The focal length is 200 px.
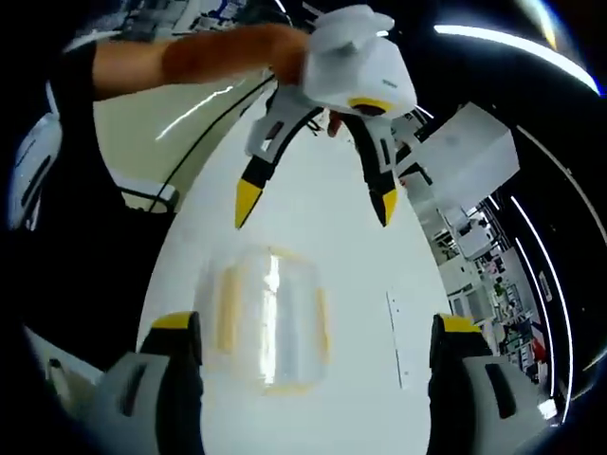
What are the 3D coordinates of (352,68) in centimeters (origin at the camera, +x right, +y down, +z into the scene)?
(2.1, -8.7, 8.0)

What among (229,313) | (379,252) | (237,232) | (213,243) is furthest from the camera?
(379,252)

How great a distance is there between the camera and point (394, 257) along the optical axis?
0.69m

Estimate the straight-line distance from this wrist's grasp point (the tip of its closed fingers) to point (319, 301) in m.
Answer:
0.27

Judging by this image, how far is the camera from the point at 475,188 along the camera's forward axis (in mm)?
2367

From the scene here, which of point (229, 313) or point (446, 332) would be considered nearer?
point (446, 332)

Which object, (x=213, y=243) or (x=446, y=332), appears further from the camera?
(x=213, y=243)

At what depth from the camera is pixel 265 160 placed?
0.15 m

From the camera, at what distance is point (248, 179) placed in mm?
152

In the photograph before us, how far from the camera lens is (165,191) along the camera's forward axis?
0.44 metres

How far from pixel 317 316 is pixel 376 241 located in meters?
0.39

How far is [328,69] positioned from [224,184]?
375 millimetres

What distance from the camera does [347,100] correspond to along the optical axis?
0.330 ft

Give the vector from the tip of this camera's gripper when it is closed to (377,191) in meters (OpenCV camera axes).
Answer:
(0.055, -0.095, 0.071)

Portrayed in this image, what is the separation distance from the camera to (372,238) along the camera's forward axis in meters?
0.66

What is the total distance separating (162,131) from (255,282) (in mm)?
1840

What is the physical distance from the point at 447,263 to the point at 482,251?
20.83 inches

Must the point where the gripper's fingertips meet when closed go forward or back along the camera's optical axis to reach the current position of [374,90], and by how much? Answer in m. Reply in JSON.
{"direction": "back", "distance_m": 0.042}

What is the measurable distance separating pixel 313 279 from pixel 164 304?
11.53 inches

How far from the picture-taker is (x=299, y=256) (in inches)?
16.68

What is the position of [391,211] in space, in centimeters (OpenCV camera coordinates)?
(8.6, -2.0, 21.1)

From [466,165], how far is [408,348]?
282.2 centimetres

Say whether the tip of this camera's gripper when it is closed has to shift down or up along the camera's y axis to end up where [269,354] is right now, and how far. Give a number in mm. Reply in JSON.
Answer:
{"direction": "down", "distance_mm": 144}

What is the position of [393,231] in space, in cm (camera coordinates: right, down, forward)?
(33.8, 0.7, 81.0)

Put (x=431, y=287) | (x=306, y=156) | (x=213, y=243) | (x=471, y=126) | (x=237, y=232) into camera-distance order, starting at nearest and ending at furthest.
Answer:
(x=213, y=243), (x=237, y=232), (x=306, y=156), (x=431, y=287), (x=471, y=126)

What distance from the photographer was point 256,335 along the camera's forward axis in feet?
0.91

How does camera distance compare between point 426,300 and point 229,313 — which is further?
point 426,300
